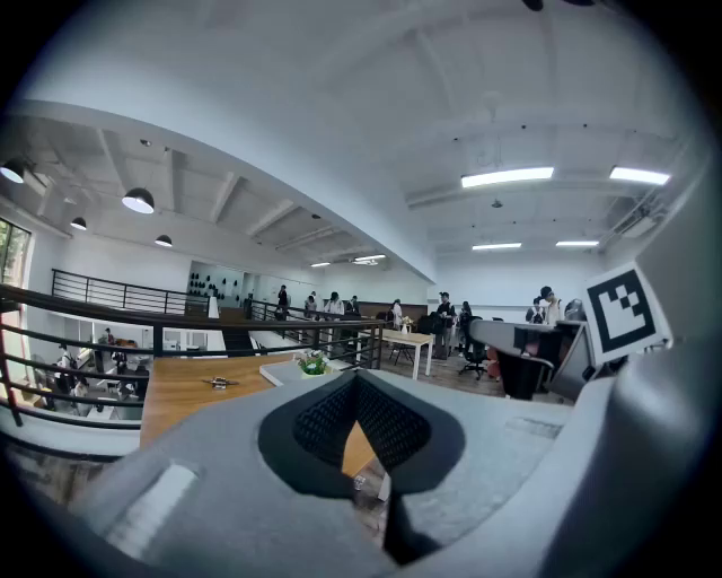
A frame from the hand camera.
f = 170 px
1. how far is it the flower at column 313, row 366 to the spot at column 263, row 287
23.4 ft.
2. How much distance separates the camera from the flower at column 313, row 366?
2.6 ft.
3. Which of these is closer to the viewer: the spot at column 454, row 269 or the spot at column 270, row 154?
The spot at column 270, row 154.
